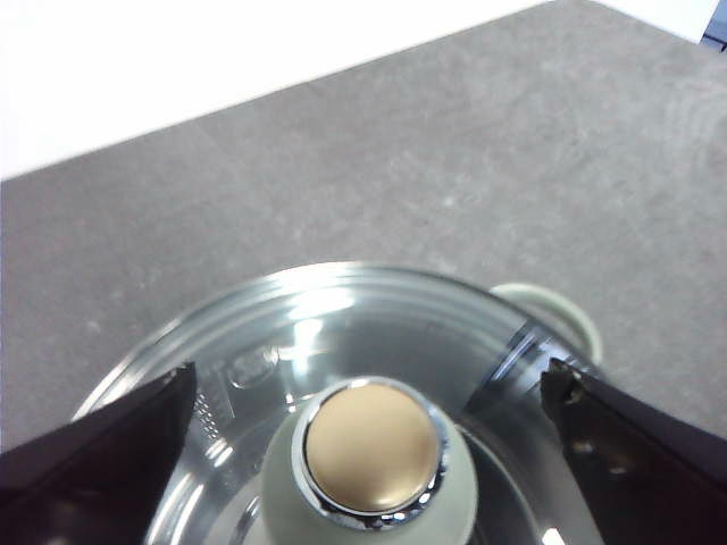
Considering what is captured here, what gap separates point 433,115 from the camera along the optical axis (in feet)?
2.02

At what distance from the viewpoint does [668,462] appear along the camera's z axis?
0.284 feet

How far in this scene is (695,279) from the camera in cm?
45.6

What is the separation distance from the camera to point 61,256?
46.0 cm

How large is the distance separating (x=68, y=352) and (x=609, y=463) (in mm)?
405

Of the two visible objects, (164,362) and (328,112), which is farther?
(328,112)

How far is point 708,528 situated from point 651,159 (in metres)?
0.58

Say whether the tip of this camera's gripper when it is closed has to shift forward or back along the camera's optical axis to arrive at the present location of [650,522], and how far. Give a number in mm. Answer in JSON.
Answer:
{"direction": "back", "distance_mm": 40}

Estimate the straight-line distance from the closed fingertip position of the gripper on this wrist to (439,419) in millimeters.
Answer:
39

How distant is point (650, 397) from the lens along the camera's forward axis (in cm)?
38.0

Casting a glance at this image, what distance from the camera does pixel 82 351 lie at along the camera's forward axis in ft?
1.30

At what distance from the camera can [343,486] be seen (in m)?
0.14

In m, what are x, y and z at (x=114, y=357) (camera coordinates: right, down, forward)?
(-0.195, 0.063, 0.392)

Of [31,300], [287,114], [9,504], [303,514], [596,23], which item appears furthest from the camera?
[596,23]

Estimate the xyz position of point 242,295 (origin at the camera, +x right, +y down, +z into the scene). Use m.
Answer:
(-0.066, 0.011, 0.261)

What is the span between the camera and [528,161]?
563 mm

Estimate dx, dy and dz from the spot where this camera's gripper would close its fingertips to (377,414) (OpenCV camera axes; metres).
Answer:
(0.002, 0.016, 0.024)

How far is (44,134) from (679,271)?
62.2cm

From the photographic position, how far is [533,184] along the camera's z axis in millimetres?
538

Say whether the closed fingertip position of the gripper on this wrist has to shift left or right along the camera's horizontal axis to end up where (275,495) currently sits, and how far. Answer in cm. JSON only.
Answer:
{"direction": "left", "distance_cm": 2.9}

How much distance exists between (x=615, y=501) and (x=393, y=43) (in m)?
0.71

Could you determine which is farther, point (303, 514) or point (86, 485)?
point (303, 514)

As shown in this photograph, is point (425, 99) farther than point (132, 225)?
Yes

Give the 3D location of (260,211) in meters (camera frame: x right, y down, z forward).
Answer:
(-0.107, -0.059, 0.497)

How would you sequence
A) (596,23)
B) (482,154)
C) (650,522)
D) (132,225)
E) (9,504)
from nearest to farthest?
(9,504) → (650,522) → (132,225) → (482,154) → (596,23)

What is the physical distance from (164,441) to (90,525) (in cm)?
2.4

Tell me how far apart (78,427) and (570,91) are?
0.70 metres
